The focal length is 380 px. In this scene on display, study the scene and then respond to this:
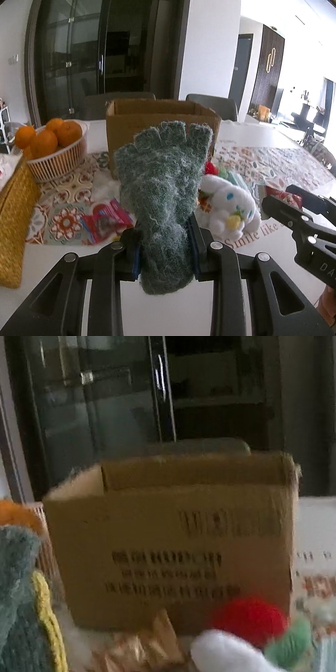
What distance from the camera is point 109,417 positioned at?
5.693 feet

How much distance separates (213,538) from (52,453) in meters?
1.685

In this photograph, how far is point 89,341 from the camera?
163.2cm

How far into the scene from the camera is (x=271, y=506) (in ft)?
0.968

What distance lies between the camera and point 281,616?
291mm

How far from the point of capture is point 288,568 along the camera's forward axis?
0.308m

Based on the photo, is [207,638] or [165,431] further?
[165,431]

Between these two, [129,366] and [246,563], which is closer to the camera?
[246,563]

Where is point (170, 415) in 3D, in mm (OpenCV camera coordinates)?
(5, -397, 1665)

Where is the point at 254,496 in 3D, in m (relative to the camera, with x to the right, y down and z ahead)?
(0.068, -0.007, 0.296)

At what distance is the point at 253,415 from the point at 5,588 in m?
3.377

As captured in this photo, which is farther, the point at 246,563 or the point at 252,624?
the point at 246,563

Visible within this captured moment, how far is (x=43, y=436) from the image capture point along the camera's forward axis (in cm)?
183.0

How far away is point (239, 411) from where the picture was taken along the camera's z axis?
3.339 metres

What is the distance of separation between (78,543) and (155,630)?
0.111 meters

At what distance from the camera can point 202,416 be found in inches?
134.93

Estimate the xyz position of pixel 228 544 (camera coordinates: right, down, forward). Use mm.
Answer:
(51, 33, 315)

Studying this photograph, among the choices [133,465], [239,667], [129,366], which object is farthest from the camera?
[129,366]

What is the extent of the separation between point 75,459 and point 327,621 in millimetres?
1647

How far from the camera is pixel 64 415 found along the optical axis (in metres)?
1.776

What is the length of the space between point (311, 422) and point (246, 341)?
1.912 meters

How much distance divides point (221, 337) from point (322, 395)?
1.967 m

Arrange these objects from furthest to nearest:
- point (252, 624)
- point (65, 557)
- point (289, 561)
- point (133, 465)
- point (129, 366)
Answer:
point (129, 366)
point (133, 465)
point (65, 557)
point (289, 561)
point (252, 624)
